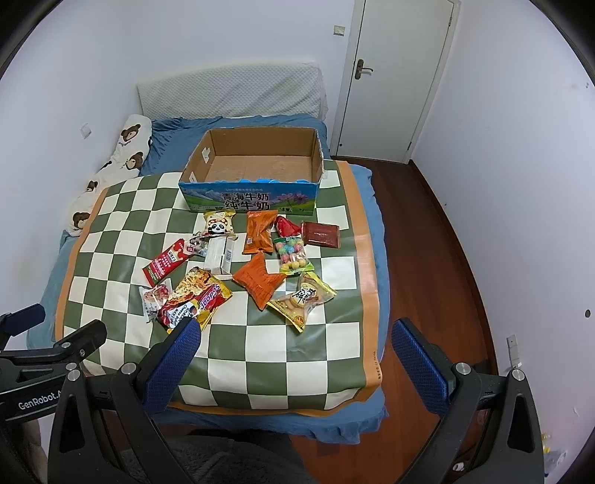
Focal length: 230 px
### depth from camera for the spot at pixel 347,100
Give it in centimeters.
The camera is 158.4 cm from the spot at pixel 347,100.

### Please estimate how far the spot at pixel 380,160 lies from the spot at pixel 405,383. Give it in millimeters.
That's roughly 2043 mm.

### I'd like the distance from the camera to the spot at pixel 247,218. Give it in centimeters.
Maybe 52.7 cm.

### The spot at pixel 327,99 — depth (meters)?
Around 1.580 m.

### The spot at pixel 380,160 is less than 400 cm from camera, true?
yep

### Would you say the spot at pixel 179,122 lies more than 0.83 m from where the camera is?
yep

